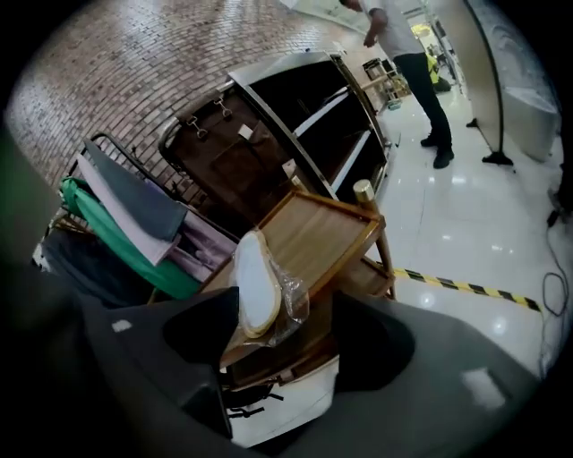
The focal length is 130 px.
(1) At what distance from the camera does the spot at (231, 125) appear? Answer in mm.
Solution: 349 mm
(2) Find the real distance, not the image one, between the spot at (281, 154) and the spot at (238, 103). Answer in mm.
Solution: 229 mm
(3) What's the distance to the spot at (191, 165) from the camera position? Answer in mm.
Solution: 344 mm
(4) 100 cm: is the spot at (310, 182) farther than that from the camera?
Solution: no
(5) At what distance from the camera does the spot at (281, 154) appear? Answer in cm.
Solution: 42.5 cm
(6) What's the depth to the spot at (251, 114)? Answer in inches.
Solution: 14.5 in
